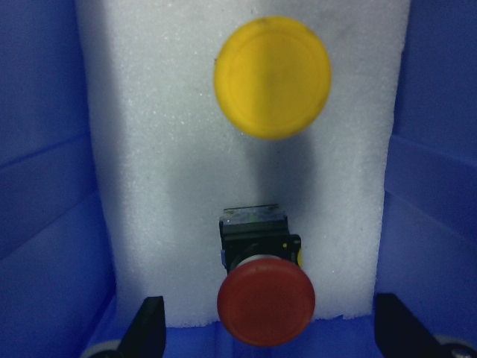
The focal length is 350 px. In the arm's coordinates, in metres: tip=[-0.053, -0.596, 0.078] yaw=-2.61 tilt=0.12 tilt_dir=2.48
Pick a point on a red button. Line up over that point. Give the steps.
Red button: at (266, 300)
Where the gripper would land: (267, 304)
Gap right in the image ≈ -0.003 m
Gap up in the image ≈ 0.018 m
Image right, in the arm's axes = (cos(yaw), sin(yaw)) = (cos(-2.61), sin(-2.61)) = (-0.862, -0.507)
Image up, in the arm's axes = (-sin(yaw), cos(yaw)) = (0.507, -0.862)
Move = gap right · image right + gap up · image up = -0.003 · (-0.862, -0.507) + 0.018 · (0.507, -0.862) = (0.012, -0.014) m
Target = tip + move = (-0.053, -0.596) + (0.012, -0.014) = (-0.041, -0.610) m
Length of the move = √(0.012² + (-0.014)²) = 0.018 m
Lined up already (within 0.02 m)? 0.018 < 0.02, so yes
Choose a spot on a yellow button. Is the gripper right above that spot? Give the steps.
Yellow button: at (272, 77)
Where the gripper would land: (267, 304)
Gap right in the image ≈ -0.001 m
Gap up in the image ≈ 0.099 m
Image right, in the arm's axes = (cos(yaw), sin(yaw)) = (cos(-2.61), sin(-2.61)) = (-0.862, -0.507)
Image up, in the arm's axes = (-sin(yaw), cos(yaw)) = (0.507, -0.862)
Move = gap right · image right + gap up · image up = -0.001 · (-0.862, -0.507) + 0.099 · (0.507, -0.862) = (0.051, -0.085) m
Target = tip + move = (-0.053, -0.596) + (0.051, -0.085) = (-0.002, -0.681) m
Length of the move = √(0.051² + (-0.085)²) = 0.099 m
Lined up (within 0.02 m)? 0.099 ≥ 0.02, so no
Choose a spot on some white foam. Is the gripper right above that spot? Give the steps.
White foam: at (150, 187)
Where the gripper would land: (267, 304)
Gap right in the image ≈ -0.060 m
Gap up in the image ≈ 0.046 m
Image right, in the arm's axes = (cos(yaw), sin(yaw)) = (cos(-2.61), sin(-2.61)) = (-0.862, -0.507)
Image up, in the arm's axes = (-sin(yaw), cos(yaw)) = (0.507, -0.862)
Move = gap right · image right + gap up · image up = -0.060 · (-0.862, -0.507) + 0.046 · (0.507, -0.862) = (0.075, -0.009) m
Target = tip + move = (-0.053, -0.596) + (0.075, -0.009) = (0.022, -0.605) m
Length of the move = √(0.075² + (-0.009)²) = 0.076 m
Lined up (within 0.02 m)? 0.076 ≥ 0.02, so no
